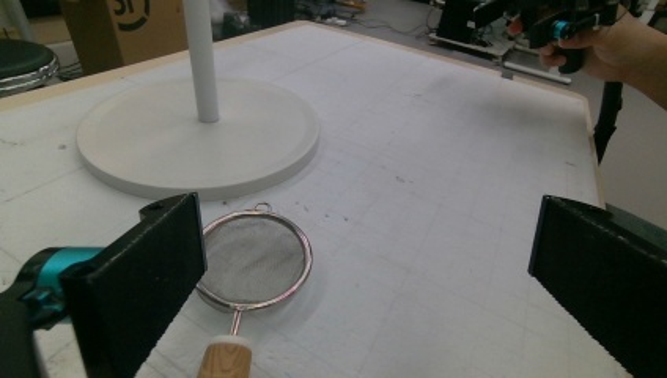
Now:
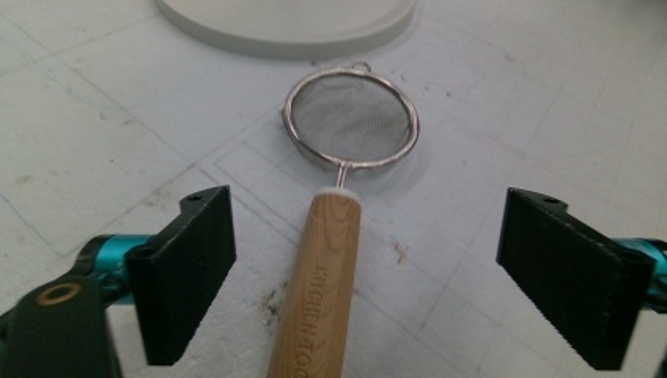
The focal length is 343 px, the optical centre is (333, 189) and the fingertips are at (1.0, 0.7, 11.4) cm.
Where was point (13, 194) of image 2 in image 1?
out of view
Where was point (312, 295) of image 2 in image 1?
out of view
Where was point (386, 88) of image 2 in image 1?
[285, 225]
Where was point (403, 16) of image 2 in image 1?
[306, 152]
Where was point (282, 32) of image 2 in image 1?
[195, 178]
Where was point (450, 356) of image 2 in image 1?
out of view
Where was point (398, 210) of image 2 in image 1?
[294, 343]
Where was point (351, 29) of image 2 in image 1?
[259, 168]
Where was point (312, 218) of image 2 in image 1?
[201, 371]
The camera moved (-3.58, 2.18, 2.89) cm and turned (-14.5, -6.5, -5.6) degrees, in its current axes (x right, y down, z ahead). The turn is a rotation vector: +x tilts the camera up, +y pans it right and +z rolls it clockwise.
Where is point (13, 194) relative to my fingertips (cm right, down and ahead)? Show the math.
Same point in image 1: out of view, so can't triangulate
Depth ≈ 14.6 cm
Right of the camera ≈ -13.8 cm
Down from the camera ≈ 0.2 cm
From the fingertips = (right, down, depth) - fingertips = (-13.8, 0.2, 14.6) - (1.0, 0.7, 11.4) = (-14.8, -0.5, 3.2) cm
Between the fingers? no
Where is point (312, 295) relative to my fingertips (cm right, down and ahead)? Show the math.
Same point in image 1: out of view, so can't triangulate
Depth ≈ 11.7 cm
Right of the camera = (x - centre x) × depth / focal length = (312 - 333) × 11.7 / 343 = -0.7 cm
Down from the camera = (y - centre y) × depth / focal length = (295 - 189) × 11.7 / 343 = 3.6 cm
From the fingertips = (right, down, depth) - fingertips = (-0.7, 3.6, 11.7) - (1.0, 0.7, 11.4) = (-1.7, 2.9, 0.3) cm
Between the fingers? no
